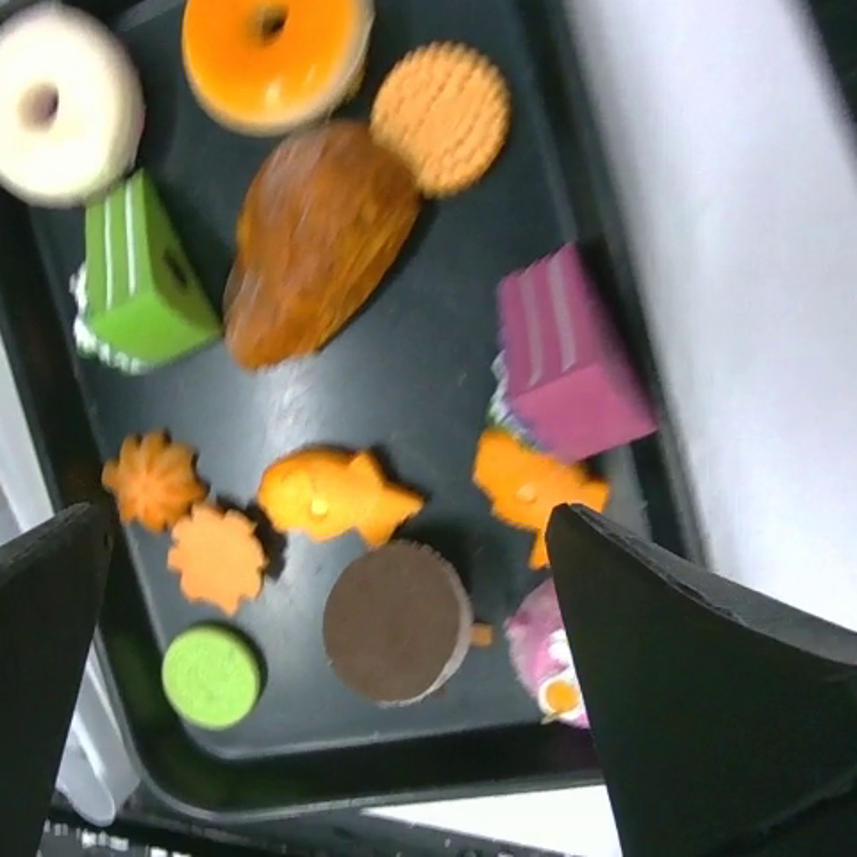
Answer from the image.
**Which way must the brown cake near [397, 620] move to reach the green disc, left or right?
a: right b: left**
b

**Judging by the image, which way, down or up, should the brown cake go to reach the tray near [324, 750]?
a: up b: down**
b

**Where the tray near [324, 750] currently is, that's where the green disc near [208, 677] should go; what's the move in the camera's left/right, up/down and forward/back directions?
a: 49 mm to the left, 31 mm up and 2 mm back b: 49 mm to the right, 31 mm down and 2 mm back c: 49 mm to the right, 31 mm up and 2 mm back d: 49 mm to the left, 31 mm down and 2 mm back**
b

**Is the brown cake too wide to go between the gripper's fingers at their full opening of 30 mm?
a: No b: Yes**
b

